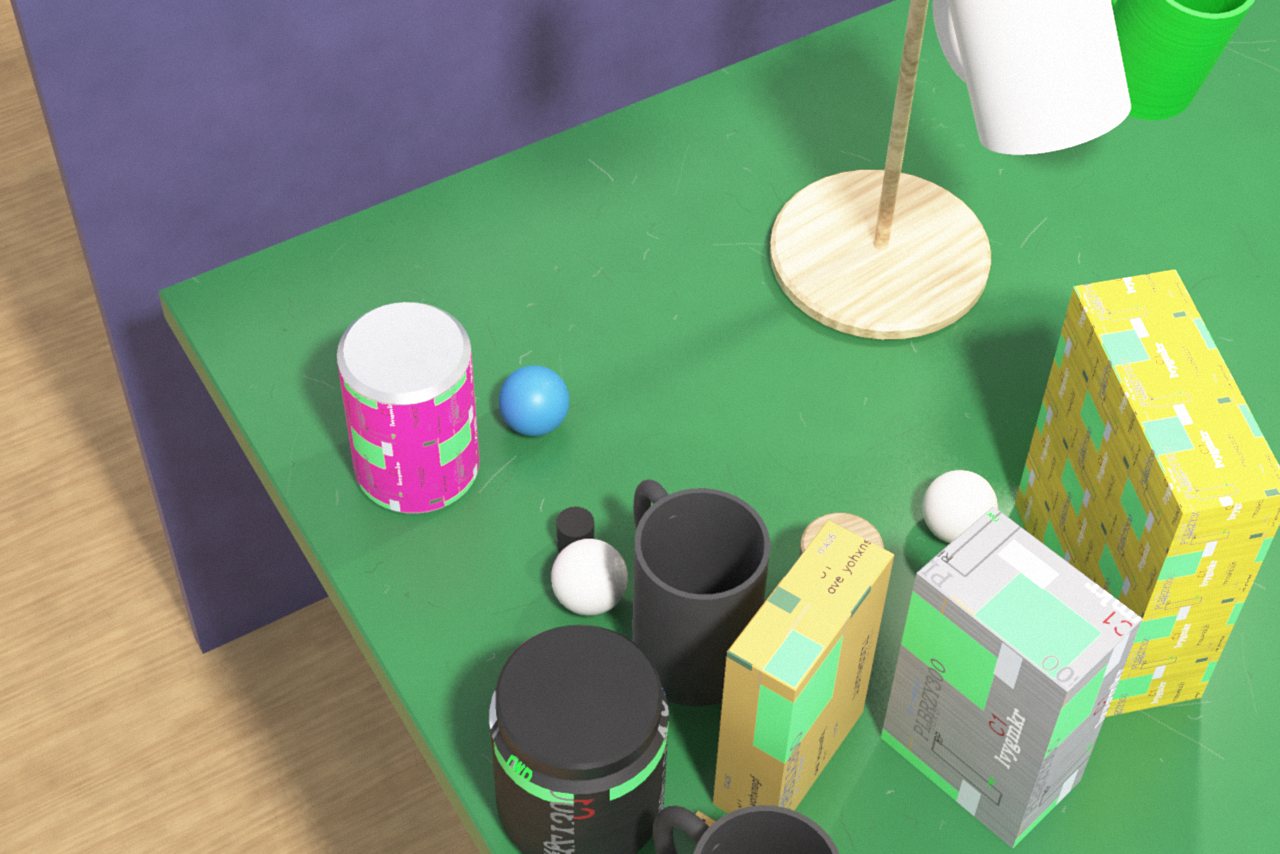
nearer the camera? point <127, 522> or the box seen at <1152, 479>
Tell me briefly.
the box seen at <1152, 479>

nearer the camera? the mug seen at <701, 562> or point <708, 187>
Tell me briefly.
the mug seen at <701, 562>

nearer the camera? point <97, 376> or point <710, 587>
Tell me briefly.
point <710, 587>

nearer the camera? point <895, 117> or point <875, 114>
Tell me briefly.
point <895, 117>

Is the ball seen at <589, 577> less than 0.5m out from the lens?
No.

What distance separates point <870, 503> from the camera? (Unit: metres) Tell me briefly.
Close to 1.21m.

